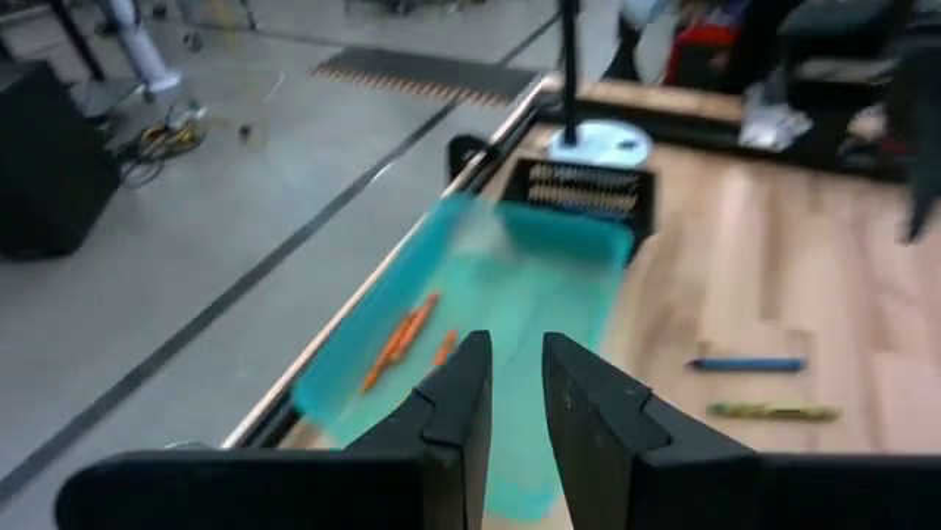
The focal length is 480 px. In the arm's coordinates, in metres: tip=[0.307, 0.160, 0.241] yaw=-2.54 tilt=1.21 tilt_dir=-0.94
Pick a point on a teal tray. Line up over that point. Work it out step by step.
Teal tray: pixel (521, 264)
Where the gripper would land: below the picture
Gap right in the picture ~ 0.021 m
Gap up in the picture ~ 0.302 m
Picture right, in the arm's axes = (cos(yaw), sin(yaw)) = (cos(-2.54), sin(-2.54)) = (-0.824, -0.566)
Picture up, in the arm's axes = (-sin(yaw), cos(yaw)) = (0.566, -0.824)
Move = gap right * picture right + gap up * picture up = 0.021 * (-0.824, -0.566) + 0.302 * (0.566, -0.824) = (0.154, -0.261) m
New position = tip + move = (0.307, 0.160) + (0.154, -0.261) = (0.461, -0.101) m
Distance to move = sqrt(0.154**2 + (-0.261)**2) = 0.303 m
Already lined up (within 0.02 m)? 0.303 >= 0.02, so no
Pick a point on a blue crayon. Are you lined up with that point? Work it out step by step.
Blue crayon: pixel (759, 362)
Where the gripper would land: below the picture
Gap right in the picture ~ 0.205 m
Gap up in the picture ~ 0.173 m
Picture right, in the arm's axes = (cos(yaw), sin(yaw)) = (cos(-2.54), sin(-2.54)) = (-0.824, -0.566)
Picture up, in the arm's axes = (-sin(yaw), cos(yaw)) = (0.566, -0.824)
Move = gap right * picture right + gap up * picture up = 0.205 * (-0.824, -0.566) + 0.173 * (0.566, -0.824) = (-0.071, -0.259) m
New position = tip + move = (0.307, 0.160) + (-0.071, -0.259) = (0.236, -0.099) m
Distance to move = sqrt((-0.071)**2 + (-0.259)**2) = 0.269 m
Lined up (within 0.02 m)? 0.269 >= 0.02, so no
